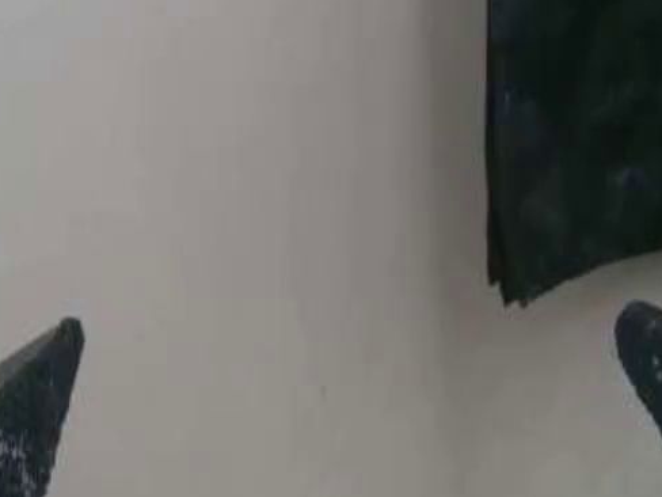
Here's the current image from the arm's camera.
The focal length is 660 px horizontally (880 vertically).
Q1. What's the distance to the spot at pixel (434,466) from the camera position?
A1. Roughly 55.4 cm from the viewpoint.

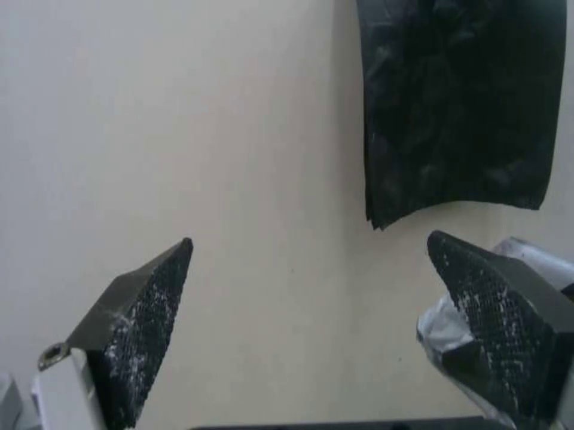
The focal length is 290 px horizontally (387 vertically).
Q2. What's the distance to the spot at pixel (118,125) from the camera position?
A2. Roughly 41.3 cm from the viewpoint.

